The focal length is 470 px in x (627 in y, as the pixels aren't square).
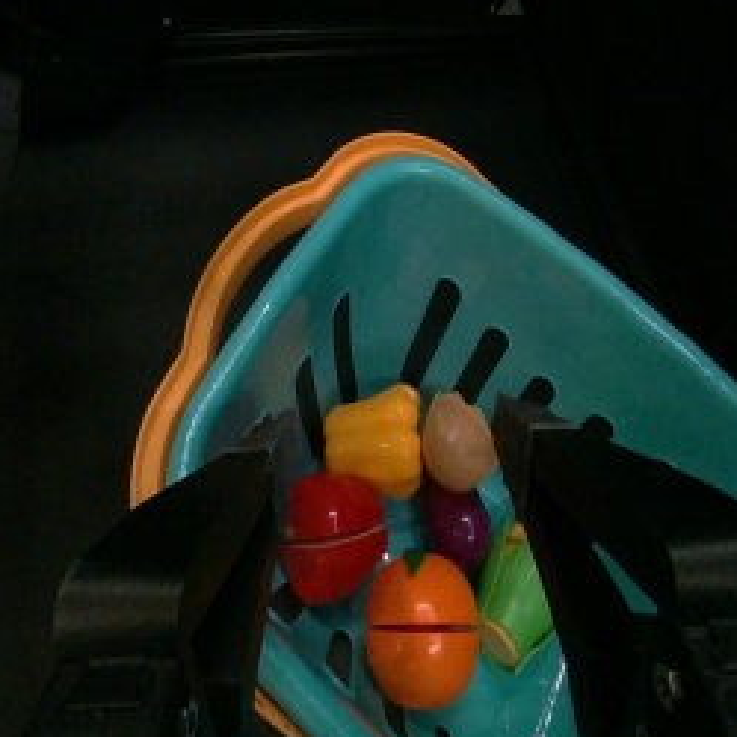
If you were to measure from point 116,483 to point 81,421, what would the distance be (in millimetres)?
39

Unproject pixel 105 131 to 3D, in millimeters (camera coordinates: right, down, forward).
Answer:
(-194, -131, 342)

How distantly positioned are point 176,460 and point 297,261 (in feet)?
0.23

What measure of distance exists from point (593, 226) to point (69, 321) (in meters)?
0.38

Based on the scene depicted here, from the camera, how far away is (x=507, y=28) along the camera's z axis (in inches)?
16.34

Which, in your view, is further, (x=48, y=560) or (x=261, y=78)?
(x=261, y=78)

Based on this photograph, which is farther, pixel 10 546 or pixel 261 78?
pixel 261 78

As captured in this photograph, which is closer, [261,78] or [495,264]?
[495,264]

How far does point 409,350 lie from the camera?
263 mm

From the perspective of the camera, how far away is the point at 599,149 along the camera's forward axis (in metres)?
0.38

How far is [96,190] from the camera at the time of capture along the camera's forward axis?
1.064ft

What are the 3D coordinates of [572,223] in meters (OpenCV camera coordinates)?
(0.163, -0.087, 0.367)

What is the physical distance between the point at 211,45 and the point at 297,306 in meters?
0.28

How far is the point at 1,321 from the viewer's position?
28.7cm

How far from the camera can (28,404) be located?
274 mm

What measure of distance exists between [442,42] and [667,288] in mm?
237

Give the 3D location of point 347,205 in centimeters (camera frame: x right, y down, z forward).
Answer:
(-0.9, -5.1, 19.3)

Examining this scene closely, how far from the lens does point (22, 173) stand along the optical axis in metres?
0.32

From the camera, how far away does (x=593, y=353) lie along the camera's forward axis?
20.8 centimetres

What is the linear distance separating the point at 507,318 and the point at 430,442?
0.06 metres

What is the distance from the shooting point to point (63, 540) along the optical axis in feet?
0.83
